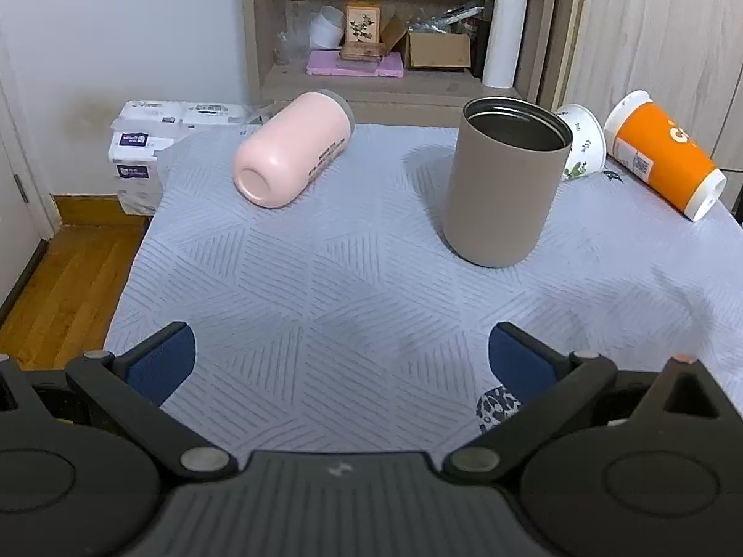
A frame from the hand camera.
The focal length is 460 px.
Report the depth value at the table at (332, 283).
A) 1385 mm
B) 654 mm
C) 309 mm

C)

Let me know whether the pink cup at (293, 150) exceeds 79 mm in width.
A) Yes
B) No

B)

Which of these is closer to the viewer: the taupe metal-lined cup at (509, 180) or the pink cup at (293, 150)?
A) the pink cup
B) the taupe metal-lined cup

B)

